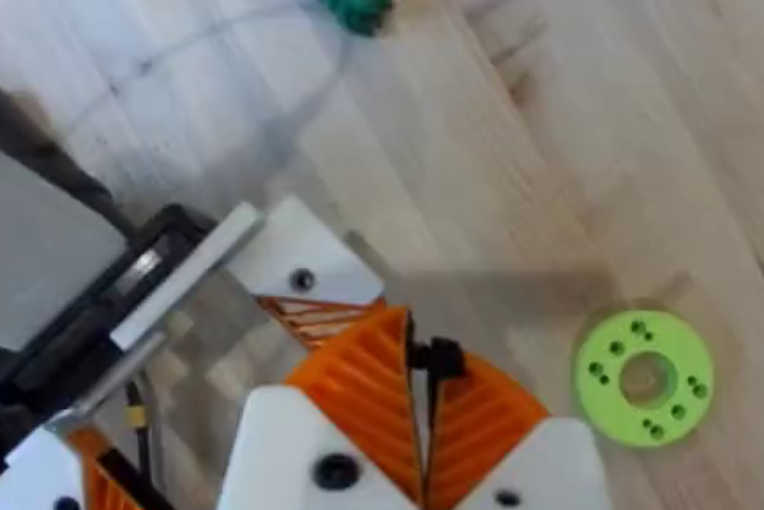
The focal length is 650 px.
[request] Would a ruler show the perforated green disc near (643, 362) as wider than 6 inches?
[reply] No.
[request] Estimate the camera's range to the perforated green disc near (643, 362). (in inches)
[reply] About 17.0 inches.
